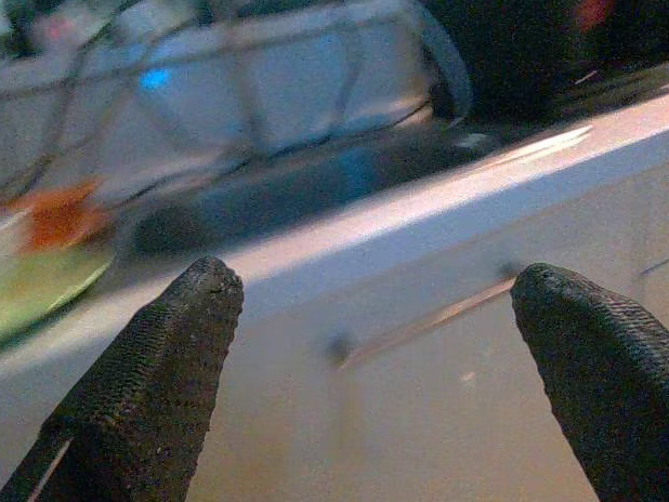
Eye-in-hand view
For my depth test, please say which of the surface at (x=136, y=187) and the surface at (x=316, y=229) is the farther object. The surface at (x=136, y=187).
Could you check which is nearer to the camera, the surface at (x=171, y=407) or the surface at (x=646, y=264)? The surface at (x=171, y=407).
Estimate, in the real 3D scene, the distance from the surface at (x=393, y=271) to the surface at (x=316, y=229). Around 7.5 cm.
